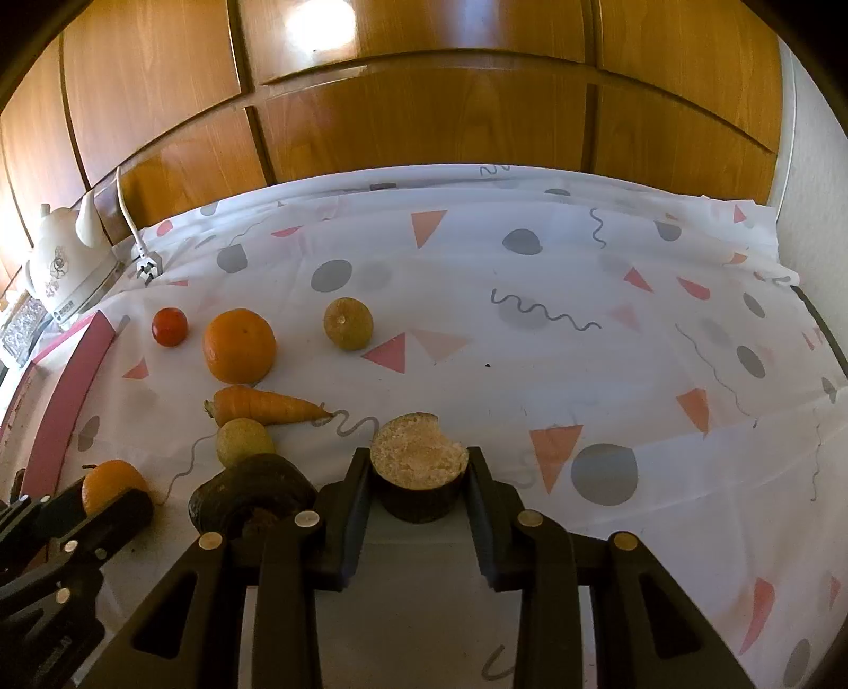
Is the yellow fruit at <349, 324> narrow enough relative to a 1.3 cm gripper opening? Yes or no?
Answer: No.
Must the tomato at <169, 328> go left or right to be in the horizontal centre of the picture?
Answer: right
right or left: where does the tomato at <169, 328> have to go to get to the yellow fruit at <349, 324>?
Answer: right
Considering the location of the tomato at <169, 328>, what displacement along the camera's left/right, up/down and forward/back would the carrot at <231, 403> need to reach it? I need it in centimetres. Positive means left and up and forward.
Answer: (8, 4, 4)
